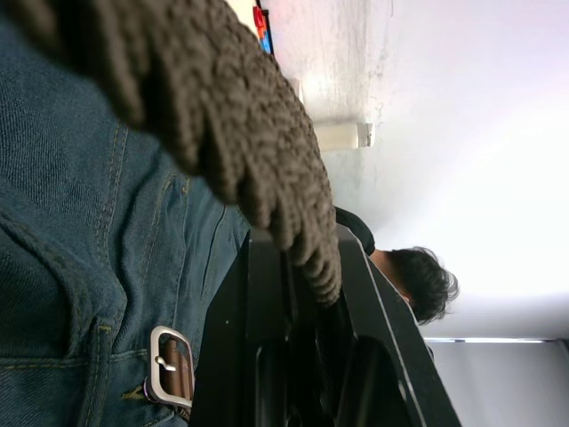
**How far is pixel x=149, y=173 located from pixel x=58, y=334? In cm, please.**
~10.4 cm.

**What is the distance between the camera and pixel x=290, y=53? In cm, please.**
~64.8 cm.

**is pixel x=58, y=334 closer than 6 cm to the camera**
No.

**Compare the depth of pixel x=465, y=134 and pixel x=149, y=173; which is closer to the camera?**
Pixel x=149, y=173.

**What's the z-distance of pixel x=324, y=32 from the camera? In cm, please.**
~66.9 cm.

